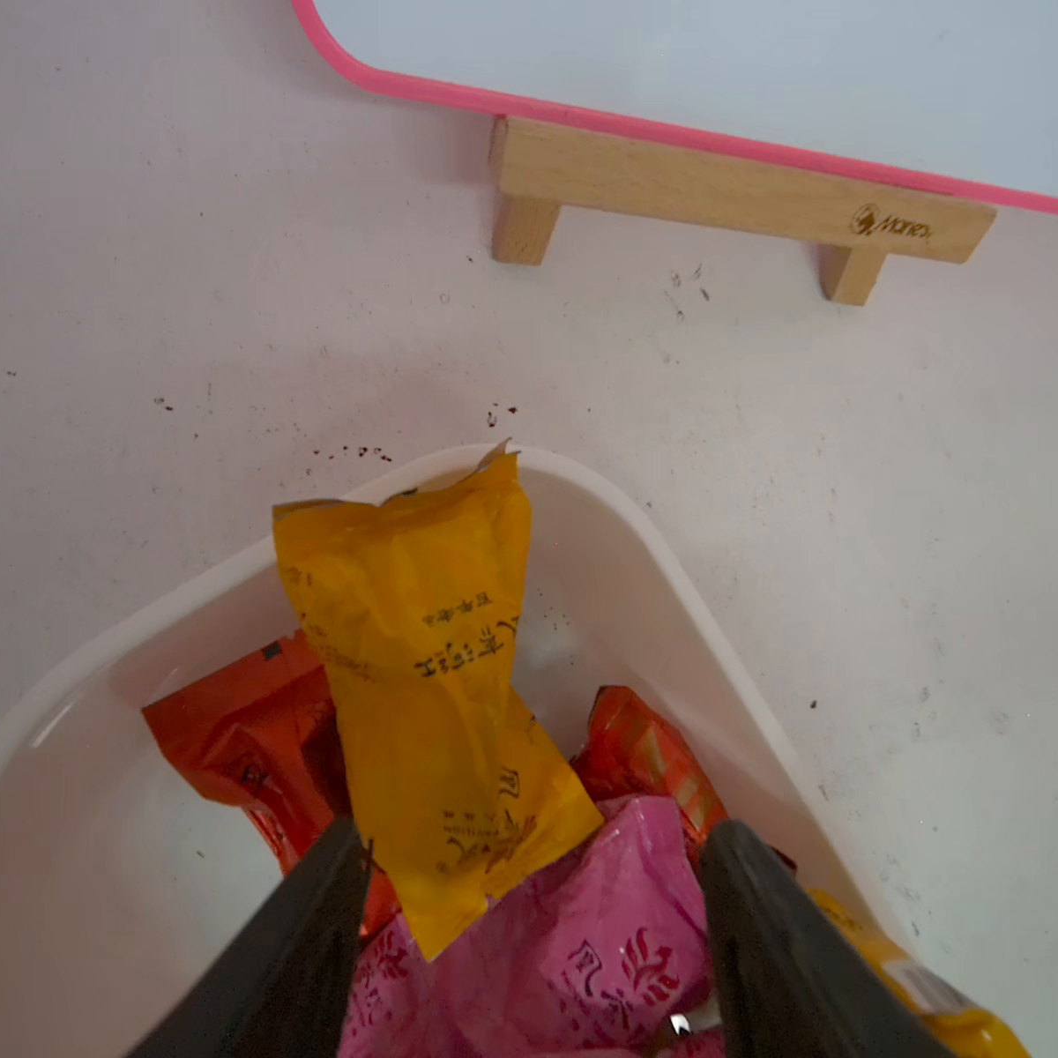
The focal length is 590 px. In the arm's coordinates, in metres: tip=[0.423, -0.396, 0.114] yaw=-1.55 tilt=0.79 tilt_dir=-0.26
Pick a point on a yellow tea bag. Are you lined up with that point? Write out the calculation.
Yellow tea bag: at (425, 697)
Going straight down, the gripper lands at: (486, 816)
Offset right in the image ≈ -0.016 m
Offset up in the image ≈ 0.023 m
Image right, in the arm's axes = (cos(yaw), sin(yaw)) = (cos(-1.55), sin(-1.55)) = (0.021, -1.000)
Image up, in the arm's axes = (-sin(yaw), cos(yaw)) = (1.000, 0.021)
Move = offset right * image right + offset up * image up = -0.016 * (0.021, -1.000) + 0.023 * (1.000, 0.021) = (0.023, 0.016) m
Goal = tip + move = (0.423, -0.396) + (0.023, 0.016) = (0.446, -0.380) m
Length of the move = sqrt(0.023^2 + 0.016^2) = 0.028 m
Lined up (within 0.02 m)? 0.028 >= 0.02, so no
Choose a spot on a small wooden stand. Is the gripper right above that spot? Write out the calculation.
Small wooden stand: at (738, 197)
Going straight down, the gripper lands at: (486, 816)
Offset right in the image ≈ 0.084 m
Offset up in the image ≈ 0.176 m
Image right, in the arm's axes = (cos(yaw), sin(yaw)) = (cos(-1.55), sin(-1.55)) = (0.021, -1.000)
Image up, in the arm's axes = (-sin(yaw), cos(yaw)) = (1.000, 0.021)
Move = offset right * image right + offset up * image up = 0.084 * (0.021, -1.000) + 0.176 * (1.000, 0.021) = (0.178, -0.080) m
Goal = tip + move = (0.423, -0.396) + (0.178, -0.080) = (0.601, -0.476) m
Length of the move = sqrt(0.178^2 + (-0.080)^2) = 0.195 m
Lined up (within 0.02 m)? 0.195 >= 0.02, so no
